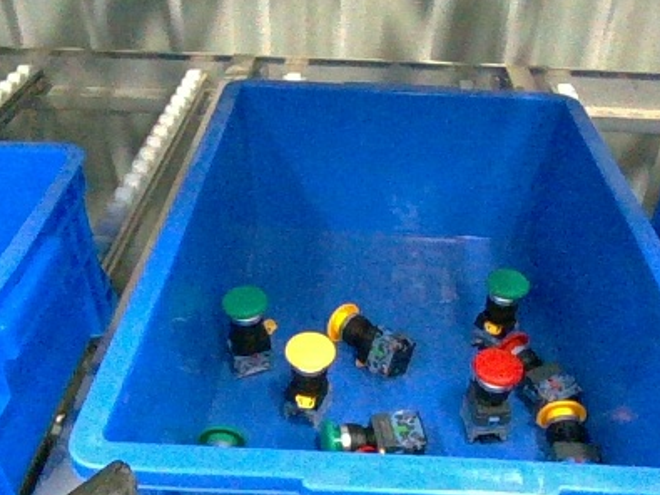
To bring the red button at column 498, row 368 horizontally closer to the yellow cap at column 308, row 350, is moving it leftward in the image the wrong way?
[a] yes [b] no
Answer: [b]
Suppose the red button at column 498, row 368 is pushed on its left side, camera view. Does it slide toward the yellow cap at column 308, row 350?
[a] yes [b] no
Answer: [b]
